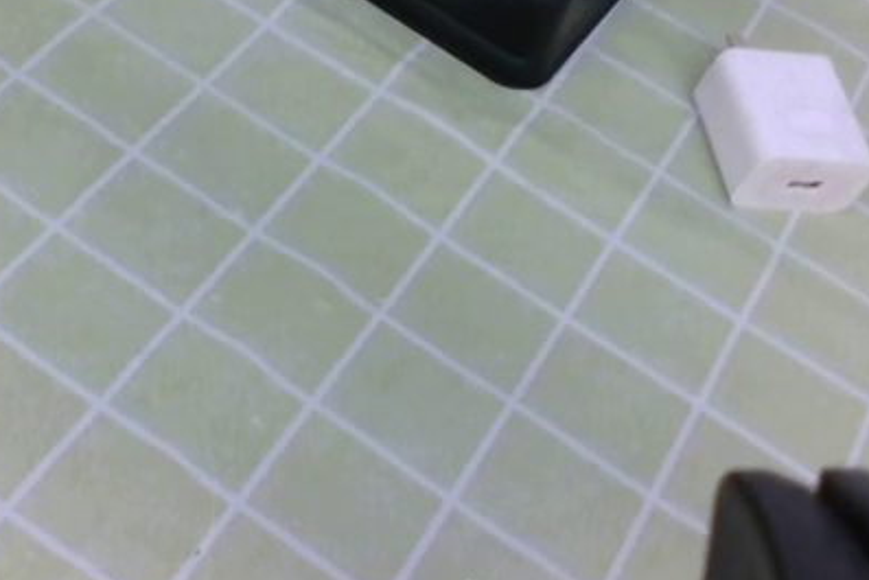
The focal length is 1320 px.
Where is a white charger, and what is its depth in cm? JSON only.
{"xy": [789, 141], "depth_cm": 45.7}
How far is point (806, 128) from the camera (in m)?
0.463
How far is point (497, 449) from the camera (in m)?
0.392
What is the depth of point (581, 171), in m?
0.467
